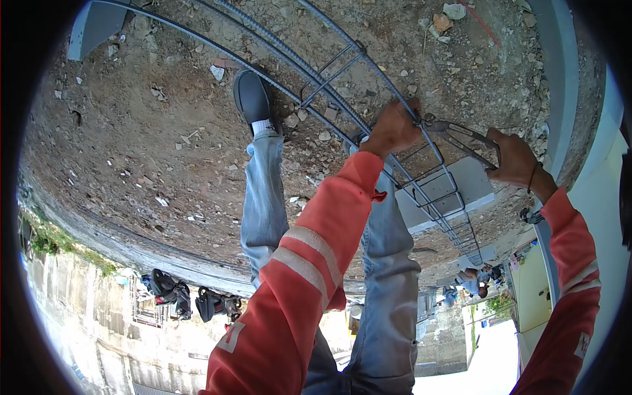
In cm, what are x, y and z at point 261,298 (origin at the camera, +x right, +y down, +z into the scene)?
(-6.7, 10.1, 18.1)

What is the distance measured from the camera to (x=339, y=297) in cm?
25.5

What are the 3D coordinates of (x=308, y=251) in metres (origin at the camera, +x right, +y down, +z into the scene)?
(-0.020, 0.054, 0.205)

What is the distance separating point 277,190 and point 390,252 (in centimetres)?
29.8

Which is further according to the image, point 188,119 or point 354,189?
point 188,119

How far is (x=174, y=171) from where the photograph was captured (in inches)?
29.35

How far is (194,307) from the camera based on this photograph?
206.17 inches

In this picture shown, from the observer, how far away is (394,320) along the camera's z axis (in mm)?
316

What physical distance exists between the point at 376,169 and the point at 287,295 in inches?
8.09

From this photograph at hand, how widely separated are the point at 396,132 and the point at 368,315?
0.359m

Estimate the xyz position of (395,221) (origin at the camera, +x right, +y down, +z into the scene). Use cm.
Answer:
(15.7, 4.9, 44.2)

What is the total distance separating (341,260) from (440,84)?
0.584 m

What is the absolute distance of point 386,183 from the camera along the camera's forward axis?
0.498m

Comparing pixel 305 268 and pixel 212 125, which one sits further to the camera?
pixel 212 125

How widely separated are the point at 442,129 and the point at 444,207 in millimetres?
513

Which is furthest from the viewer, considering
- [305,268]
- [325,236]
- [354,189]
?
[354,189]

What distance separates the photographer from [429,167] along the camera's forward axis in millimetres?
781

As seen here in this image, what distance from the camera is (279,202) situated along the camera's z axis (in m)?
0.471

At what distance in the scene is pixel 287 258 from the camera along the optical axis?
20.4 centimetres

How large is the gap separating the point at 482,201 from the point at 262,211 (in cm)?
76.7

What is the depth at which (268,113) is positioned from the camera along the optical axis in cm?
49.5

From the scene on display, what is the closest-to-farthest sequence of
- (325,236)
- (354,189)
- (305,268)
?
(305,268), (325,236), (354,189)
